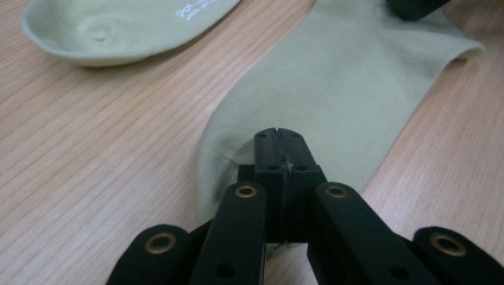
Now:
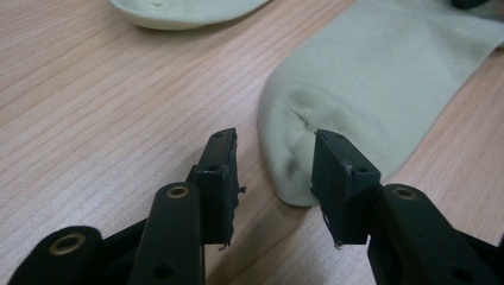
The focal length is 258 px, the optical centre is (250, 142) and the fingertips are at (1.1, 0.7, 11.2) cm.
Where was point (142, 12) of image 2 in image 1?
[80, 51]
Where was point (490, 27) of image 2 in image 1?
[441, 42]
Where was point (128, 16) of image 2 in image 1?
[64, 58]
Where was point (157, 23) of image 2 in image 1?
[96, 61]
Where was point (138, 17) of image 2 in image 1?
[73, 58]
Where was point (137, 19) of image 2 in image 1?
[73, 60]
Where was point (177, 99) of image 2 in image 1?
[125, 137]
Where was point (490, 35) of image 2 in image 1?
[441, 50]
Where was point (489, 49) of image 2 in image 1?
[441, 66]
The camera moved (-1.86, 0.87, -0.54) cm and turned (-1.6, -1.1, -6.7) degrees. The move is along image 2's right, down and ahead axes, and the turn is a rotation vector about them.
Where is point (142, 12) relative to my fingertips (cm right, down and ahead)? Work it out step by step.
In image 1: (80, 51)
Lens distortion: small
With the camera's turn undone = (80, 51) rotated by (1.6, 1.1, 6.7) degrees = (97, 25)
Parallax in x = 97 − 142 = -45 px
Pixels from centre = 97 − 250 = -153 px
Depth = (focal length × move right − pixels from centre × move ahead) / parallax = (258 × (-1.86) − (-153) × (-0.54)) / (-45) = (-479.88 − 82.62) / (-45) = -562.5 / (-45) = 12.5 cm
Right of the camera = (x − centre x) × depth / focal length = (142 − 250) × 12.5 / 258 = -5.2 cm
Down from the camera = (y − centre y) × depth / focal length = (12 − 142) × 12.5 / 258 = -6.3 cm
Offset = (right, down, depth) − fingertips = (-5.2, -6.3, 12.5) − (1.1, 0.7, 11.2) = (-6.3, -7.0, 1.3) cm
Between the fingers? no
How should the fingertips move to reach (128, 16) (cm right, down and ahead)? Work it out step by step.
In image 1: (64, 58)
Lens distortion: small
With the camera's turn undone = (64, 58) rotated by (1.6, 1.1, 6.7) degrees = (81, 30)
Parallax in x = 81 − 128 = -47 px
Pixels from centre = 81 − 250 = -169 px
Depth = (focal length × move right − pixels from centre × move ahead) / parallax = (258 × (-1.86) − (-169) × (-0.54)) / (-47) = (-479.88 − 91.26) / (-47) = -571.14 / (-47) = 12.2 cm
Right of the camera = (x − centre x) × depth / focal length = (128 − 250) × 12.2 / 258 = -5.8 cm
Down from the camera = (y − centre y) × depth / focal length = (16 − 142) × 12.2 / 258 = -6.0 cm
Offset = (right, down, depth) − fingertips = (-5.8, -6.0, 12.2) − (1.1, 0.7, 11.2) = (-6.9, -6.7, 1.0) cm
Between the fingers? no
